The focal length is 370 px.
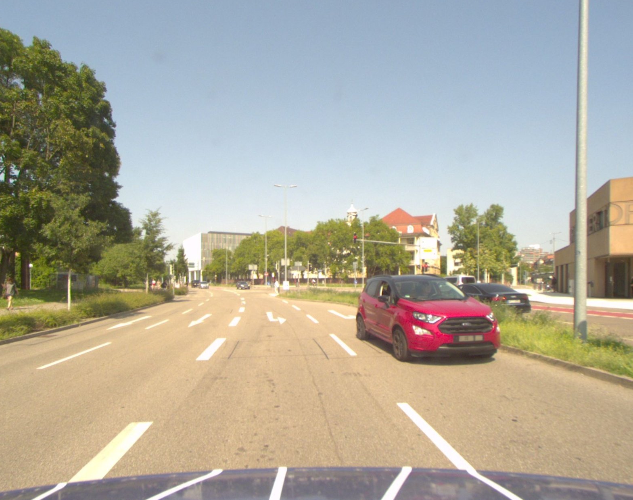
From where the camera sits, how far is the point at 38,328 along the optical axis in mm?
11221

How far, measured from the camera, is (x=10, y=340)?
9.52m

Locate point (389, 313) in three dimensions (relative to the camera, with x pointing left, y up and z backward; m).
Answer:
(-1.40, -1.28, -7.37)

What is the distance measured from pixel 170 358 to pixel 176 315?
10.8 m

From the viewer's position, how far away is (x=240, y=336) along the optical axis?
36.1 ft

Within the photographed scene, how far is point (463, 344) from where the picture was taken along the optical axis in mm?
6559

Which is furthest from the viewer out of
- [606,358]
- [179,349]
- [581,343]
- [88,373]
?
[179,349]

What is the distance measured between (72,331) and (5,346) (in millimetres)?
3467

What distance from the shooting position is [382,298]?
8711 millimetres

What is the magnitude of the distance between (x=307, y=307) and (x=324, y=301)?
303 cm

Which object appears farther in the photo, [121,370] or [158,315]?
[158,315]

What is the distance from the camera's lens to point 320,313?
1769 cm

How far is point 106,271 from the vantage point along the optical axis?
186 feet

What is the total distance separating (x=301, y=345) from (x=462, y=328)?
4.09m

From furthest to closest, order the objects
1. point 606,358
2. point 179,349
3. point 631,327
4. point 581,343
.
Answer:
1. point 631,327
2. point 179,349
3. point 581,343
4. point 606,358

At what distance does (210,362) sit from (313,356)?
86.8 inches

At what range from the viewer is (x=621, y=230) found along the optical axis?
80.5ft

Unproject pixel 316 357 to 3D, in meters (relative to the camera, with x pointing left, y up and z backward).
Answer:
(0.04, -2.32, -7.75)

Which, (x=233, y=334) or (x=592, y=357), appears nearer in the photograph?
(x=592, y=357)

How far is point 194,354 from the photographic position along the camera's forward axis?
8.15 metres

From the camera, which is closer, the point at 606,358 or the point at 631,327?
the point at 606,358

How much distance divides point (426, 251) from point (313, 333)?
32281 millimetres

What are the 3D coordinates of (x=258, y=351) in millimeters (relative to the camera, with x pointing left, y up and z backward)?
(1425, -2415, -8432)
